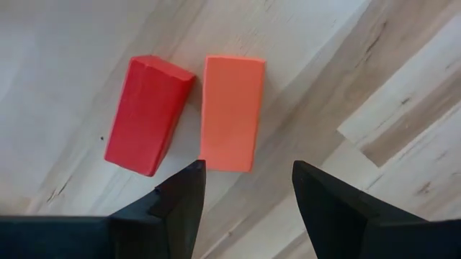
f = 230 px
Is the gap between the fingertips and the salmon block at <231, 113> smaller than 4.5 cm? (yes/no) yes
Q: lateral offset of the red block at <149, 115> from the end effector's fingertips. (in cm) left by 5.1
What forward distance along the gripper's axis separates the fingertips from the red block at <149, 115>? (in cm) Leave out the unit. 1.4
